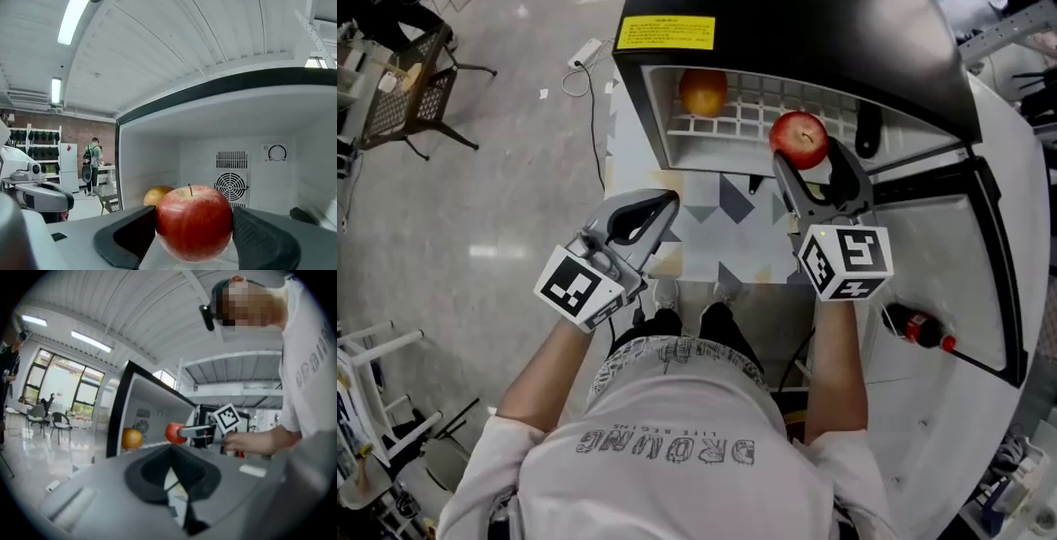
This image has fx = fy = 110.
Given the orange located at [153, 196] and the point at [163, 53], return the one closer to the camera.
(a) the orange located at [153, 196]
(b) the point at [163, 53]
a
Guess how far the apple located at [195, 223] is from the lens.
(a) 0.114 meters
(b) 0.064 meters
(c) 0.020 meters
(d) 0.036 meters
b
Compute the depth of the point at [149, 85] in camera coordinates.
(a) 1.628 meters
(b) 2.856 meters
b
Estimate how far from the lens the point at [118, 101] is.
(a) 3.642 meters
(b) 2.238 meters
a
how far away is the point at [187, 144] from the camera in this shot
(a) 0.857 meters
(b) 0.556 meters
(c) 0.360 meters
c
